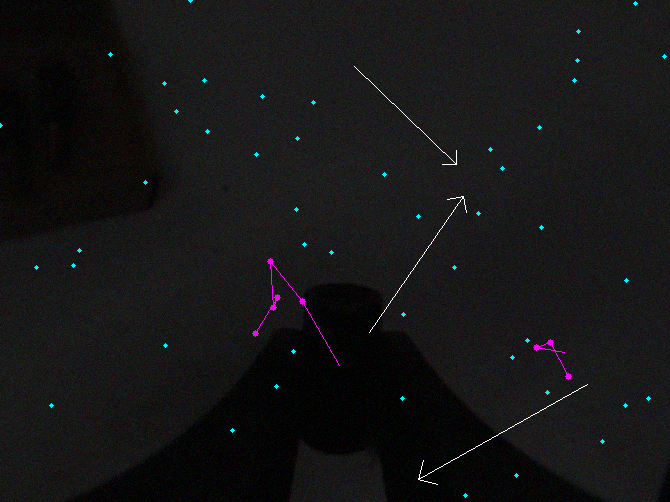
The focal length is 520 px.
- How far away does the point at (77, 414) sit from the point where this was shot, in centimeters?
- Approximately 28 cm.
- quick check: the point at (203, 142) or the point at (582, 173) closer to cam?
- The point at (203, 142).
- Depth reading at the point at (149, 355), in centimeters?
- Looks like 30 cm.
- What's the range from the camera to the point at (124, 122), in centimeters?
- I'd estimate 35 cm.
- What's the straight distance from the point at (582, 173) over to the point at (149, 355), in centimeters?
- 41 cm
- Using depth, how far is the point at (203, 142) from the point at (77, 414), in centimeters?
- Around 19 cm.
